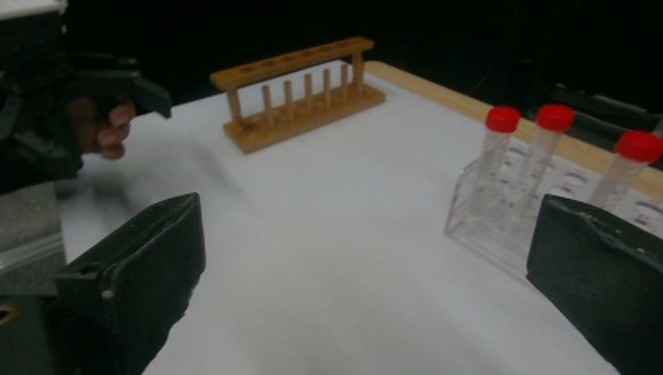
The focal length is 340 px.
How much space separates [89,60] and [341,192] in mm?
270

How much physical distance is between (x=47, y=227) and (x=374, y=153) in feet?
4.386

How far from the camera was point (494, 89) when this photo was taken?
1494 mm

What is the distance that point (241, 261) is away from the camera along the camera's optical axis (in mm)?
298

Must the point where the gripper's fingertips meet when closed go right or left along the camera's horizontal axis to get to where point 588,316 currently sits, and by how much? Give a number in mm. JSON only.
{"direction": "right", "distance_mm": 47}

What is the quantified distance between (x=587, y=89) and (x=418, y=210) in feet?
6.857

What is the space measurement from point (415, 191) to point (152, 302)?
0.327 m

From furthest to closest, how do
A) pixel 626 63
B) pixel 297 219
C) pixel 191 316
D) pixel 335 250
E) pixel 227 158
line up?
pixel 626 63, pixel 227 158, pixel 297 219, pixel 335 250, pixel 191 316

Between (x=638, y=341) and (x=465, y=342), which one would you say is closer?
(x=638, y=341)

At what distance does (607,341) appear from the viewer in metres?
0.070

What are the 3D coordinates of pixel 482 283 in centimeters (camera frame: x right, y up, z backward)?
(12.3, -7.9, -27.5)

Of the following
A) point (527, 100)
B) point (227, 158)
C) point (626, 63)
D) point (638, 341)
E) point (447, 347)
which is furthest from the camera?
point (626, 63)

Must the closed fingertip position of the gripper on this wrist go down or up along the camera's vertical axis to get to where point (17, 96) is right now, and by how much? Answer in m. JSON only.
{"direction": "up", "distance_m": 0.075}

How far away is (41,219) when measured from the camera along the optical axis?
1.235m

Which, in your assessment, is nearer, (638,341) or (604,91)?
(638,341)

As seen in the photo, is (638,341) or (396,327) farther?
(396,327)

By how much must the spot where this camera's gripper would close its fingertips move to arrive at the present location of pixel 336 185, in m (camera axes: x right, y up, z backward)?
(-0.002, 0.008, -0.266)

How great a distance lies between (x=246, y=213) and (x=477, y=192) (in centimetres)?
21.8

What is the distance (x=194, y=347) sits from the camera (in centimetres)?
23.8

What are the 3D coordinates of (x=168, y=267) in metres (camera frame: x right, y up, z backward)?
(-0.034, -0.017, -0.071)

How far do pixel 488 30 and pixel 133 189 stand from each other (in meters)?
1.468

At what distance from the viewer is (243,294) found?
273 mm

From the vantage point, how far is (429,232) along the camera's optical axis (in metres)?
0.320

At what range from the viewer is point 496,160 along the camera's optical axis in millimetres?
251

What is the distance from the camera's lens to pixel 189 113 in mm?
523

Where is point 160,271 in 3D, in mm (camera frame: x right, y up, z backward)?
(-34, -17, -68)

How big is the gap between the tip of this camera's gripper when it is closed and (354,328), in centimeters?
16.7
